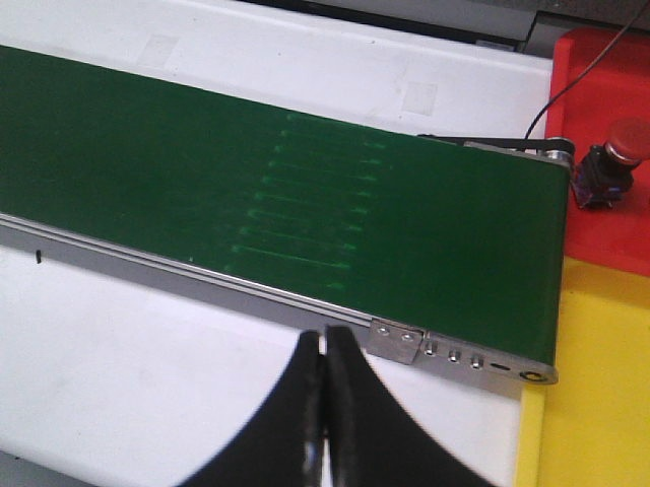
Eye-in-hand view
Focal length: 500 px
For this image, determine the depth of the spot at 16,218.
about 35 centimeters

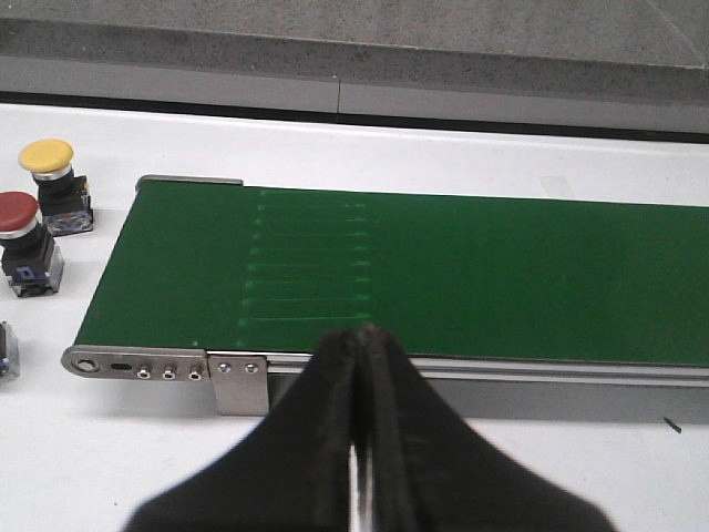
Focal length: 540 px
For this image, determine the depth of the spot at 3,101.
about 59 centimeters

